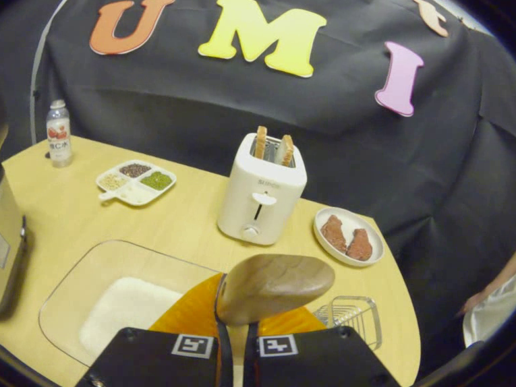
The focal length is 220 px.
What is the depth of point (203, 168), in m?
0.699
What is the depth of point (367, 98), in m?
0.528
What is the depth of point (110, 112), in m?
0.603
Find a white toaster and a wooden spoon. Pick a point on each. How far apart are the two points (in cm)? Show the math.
White toaster: pixel (265, 185), depth ≈ 31.9 cm
Wooden spoon: pixel (274, 282), depth ≈ 7.3 cm
Offset across the image ≈ 5.9 cm
Depth offset = 31.9 − 7.3 = 24.6 cm
Straight-line distance = √(offset across the image² + depth offset²) = √(5.9² + 24.6²) = 25.3 cm
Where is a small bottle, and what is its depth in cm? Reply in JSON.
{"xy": [58, 124], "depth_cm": 35.3}
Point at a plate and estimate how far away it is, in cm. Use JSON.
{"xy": [352, 222], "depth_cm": 50.9}
